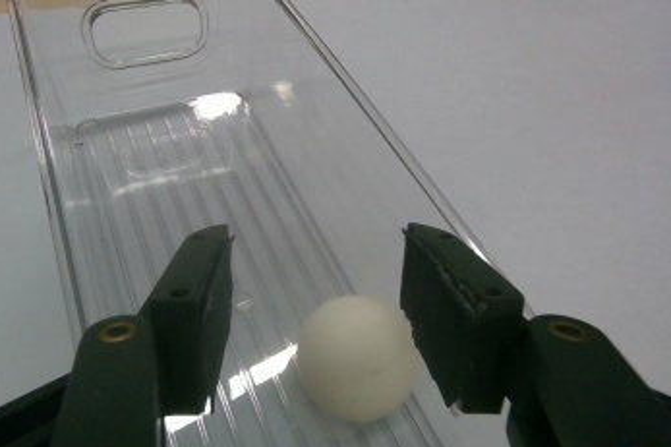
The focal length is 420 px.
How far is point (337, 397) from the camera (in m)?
0.119
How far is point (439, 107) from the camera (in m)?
0.255
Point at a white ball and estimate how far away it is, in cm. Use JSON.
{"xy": [356, 355], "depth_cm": 11.2}
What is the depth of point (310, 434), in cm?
14.9
